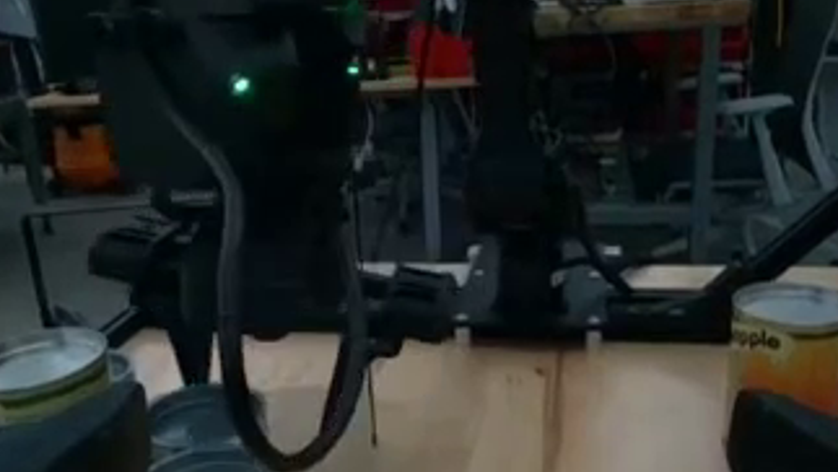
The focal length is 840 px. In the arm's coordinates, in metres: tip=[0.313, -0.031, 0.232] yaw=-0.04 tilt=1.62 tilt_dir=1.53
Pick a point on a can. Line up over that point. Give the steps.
Can: at (790, 322)
Where the gripper would land: below the image
Error right in the image: about 0.211 m
Error up in the image: about 0.344 m
Image right, in the arm's axes = (cos(yaw), sin(yaw)) = (cos(-0.04), sin(-0.04)) = (0.999, -0.040)
Image up, in the arm's axes = (-sin(yaw), cos(yaw)) = (0.040, 0.999)
Move = error right * image right + error up * image up = 0.211 * (0.999, -0.040) + 0.344 * (0.040, 0.999) = (0.225, 0.335) m
Target = tip + move = (0.313, -0.031) + (0.225, 0.335) = (0.538, 0.304) m
Length of the move = sqrt(0.225^2 + 0.335^2) = 0.404 m
Already lined up (within 0.02 m)? 0.404 >= 0.02, so no
